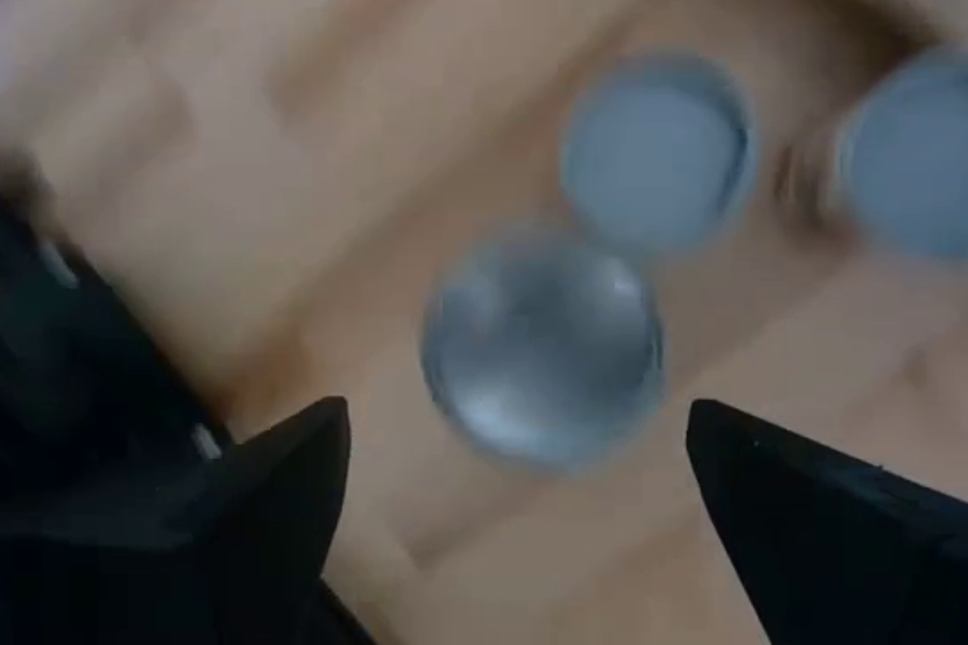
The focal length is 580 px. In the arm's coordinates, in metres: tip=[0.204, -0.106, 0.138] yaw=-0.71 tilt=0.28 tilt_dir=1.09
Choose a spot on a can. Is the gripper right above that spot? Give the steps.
Can: at (538, 352)
Where the gripper would land: (525, 384)
Gap right in the picture: about 0.004 m
Gap up in the picture: about 0.010 m
Picture right, in the arm's axes = (cos(yaw), sin(yaw)) = (cos(-0.71), sin(-0.71)) = (0.758, -0.652)
Picture up, in the arm's axes = (-sin(yaw), cos(yaw)) = (0.652, 0.758)
Move = gap right * picture right + gap up * picture up = 0.004 * (0.758, -0.652) + 0.010 * (0.652, 0.758) = (0.010, 0.005) m
Target = tip + move = (0.204, -0.106) + (0.010, 0.005) = (0.214, -0.101) m
Distance to move = sqrt(0.010^2 + 0.005^2) = 0.011 m
Lined up (within 0.02 m)? 0.011 < 0.02, so yes
